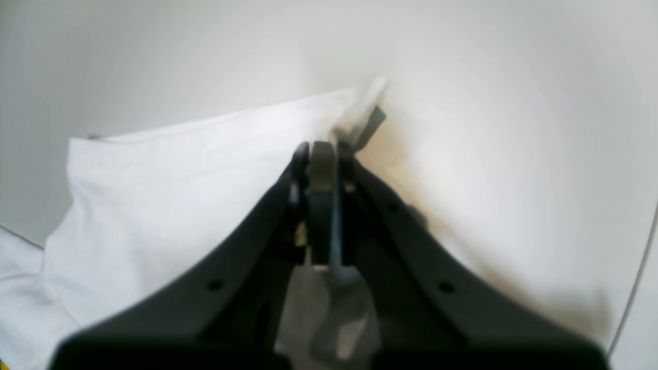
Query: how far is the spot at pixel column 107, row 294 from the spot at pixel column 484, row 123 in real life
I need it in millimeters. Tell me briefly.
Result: Roughly 211 mm in a straight line.
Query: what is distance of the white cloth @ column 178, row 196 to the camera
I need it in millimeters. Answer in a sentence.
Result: It's about 153 mm away.
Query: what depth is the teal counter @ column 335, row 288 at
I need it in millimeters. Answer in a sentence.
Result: I don't see any teal counter in this image.
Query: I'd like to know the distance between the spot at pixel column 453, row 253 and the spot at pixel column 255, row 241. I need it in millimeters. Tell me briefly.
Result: Roughly 83 mm.
